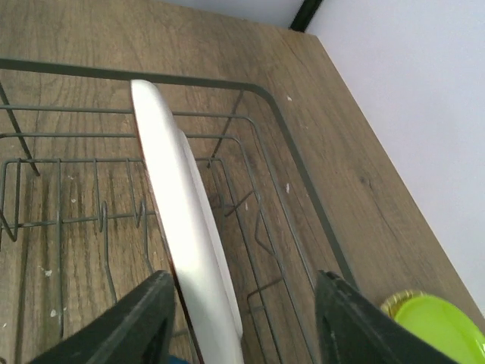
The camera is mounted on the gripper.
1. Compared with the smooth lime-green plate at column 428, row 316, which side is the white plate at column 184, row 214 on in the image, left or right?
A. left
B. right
A.
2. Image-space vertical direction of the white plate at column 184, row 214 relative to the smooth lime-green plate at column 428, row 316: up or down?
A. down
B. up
B.
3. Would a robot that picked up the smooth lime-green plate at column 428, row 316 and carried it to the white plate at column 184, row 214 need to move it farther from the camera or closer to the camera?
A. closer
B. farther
A.
